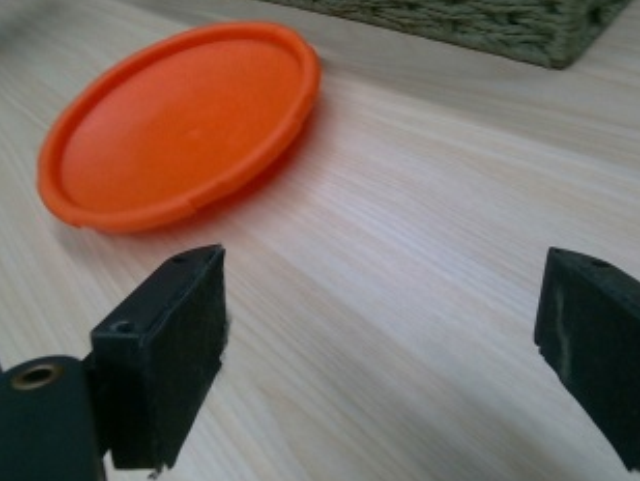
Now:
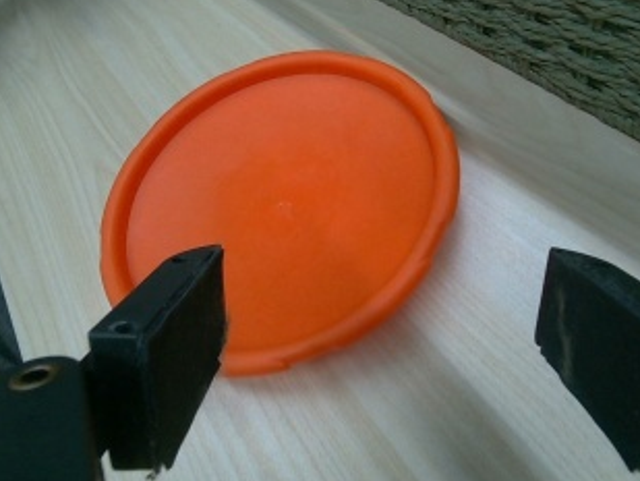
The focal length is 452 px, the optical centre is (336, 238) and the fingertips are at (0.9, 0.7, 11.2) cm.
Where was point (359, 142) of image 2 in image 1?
[251, 80]
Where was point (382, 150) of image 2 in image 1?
[266, 78]
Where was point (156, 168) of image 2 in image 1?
[84, 126]
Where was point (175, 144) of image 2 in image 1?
[98, 108]
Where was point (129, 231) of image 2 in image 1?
[63, 169]
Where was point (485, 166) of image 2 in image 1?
[346, 79]
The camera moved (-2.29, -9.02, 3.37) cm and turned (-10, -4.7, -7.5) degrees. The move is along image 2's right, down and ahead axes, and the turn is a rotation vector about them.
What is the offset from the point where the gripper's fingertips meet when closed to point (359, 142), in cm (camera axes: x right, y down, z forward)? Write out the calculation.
Match in image 1: (251, 80)
Lens distortion: small
Without the rotation = (251, 80) rotated by (10, 4.7, 7.5) degrees = (312, -21)
Disparity in y = -21 − 142 = -163 px
Pixels from centre = -21 − 238 = -259 px
Depth = (focal length × move down − pixels from centre × move ahead) ÷ disparity = (452 × (-9.02) − (-259) × 3.37) ÷ (-163) = (-4077.04 − (-872.83)) ÷ (-163) = -3204.21 ÷ (-163) = 19.7 cm
Right of the camera = (x − centre x) × depth ÷ focal length = (359 − 336) × 19.7 ÷ 452 = 1.0 cm
Down from the camera = (y − centre y) × depth ÷ focal length = (142 − 238) × 19.7 ÷ 452 = -4.2 cm
Offset = (right, down, depth) − fingertips = (1.0, -4.2, 19.7) − (0.9, 0.7, 11.2) = (0.1, -4.9, 8.5) cm
Would the fingertips close on that exact spot? no
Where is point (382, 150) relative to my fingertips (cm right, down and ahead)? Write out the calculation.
Match in image 1: (266, 78)
Lens distortion: small
Without the rotation = (266, 78) rotated by (10, 4.7, 7.5) degrees = (328, -22)
Disparity in y = -22 − 150 = -172 px
Pixels from centre = -22 − 238 = -260 px
Depth = (focal length × move down − pixels from centre × move ahead) ÷ disparity = (452 × (-9.02) − (-260) × 3.37) ÷ (-172) = (-4077.04 − (-876.2)) ÷ (-172) = -3200.84 ÷ (-172) = 18.6 cm
Right of the camera = (x − centre x) × depth ÷ focal length = (382 − 336) × 18.6 ÷ 452 = 1.9 cm
Down from the camera = (y − centre y) × depth ÷ focal length = (150 − 238) × 18.6 ÷ 452 = -3.6 cm
Offset = (right, down, depth) − fingertips = (1.9, -3.6, 18.6) − (0.9, 0.7, 11.2) = (1.0, -4.3, 7.4) cm
Would the fingertips close on that exact spot? no
